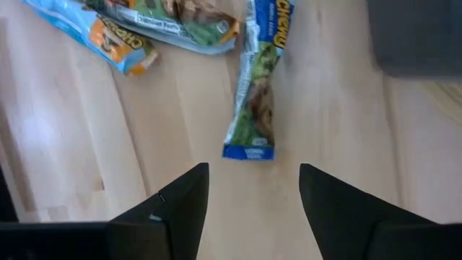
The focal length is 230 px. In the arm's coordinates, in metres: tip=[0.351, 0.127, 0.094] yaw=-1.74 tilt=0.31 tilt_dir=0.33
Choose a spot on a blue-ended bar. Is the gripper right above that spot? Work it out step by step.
Blue-ended bar: pixel (253, 102)
Where the gripper would land: (260, 151)
Offset right in the picture ≈ -0.005 m
Offset up in the picture ≈ 0.037 m
Picture right, in the arm's axes = (cos(yaw), sin(yaw)) = (cos(-1.74), sin(-1.74)) = (-0.168, -0.986)
Picture up, in the arm's axes = (-sin(yaw), cos(yaw)) = (0.986, -0.168)
Move = offset right × picture right + offset up × picture up = -0.005 × (-0.168, -0.986) + 0.037 × (0.986, -0.168) = (0.037, -0.001) m
Target = tip + move = (0.351, 0.127) + (0.037, -0.001) = (0.388, 0.126) m
Length of the move = √(0.037² + (-0.001)²) = 0.037 m
Lined up (within 0.02 m)? 0.037 ≥ 0.02, so no
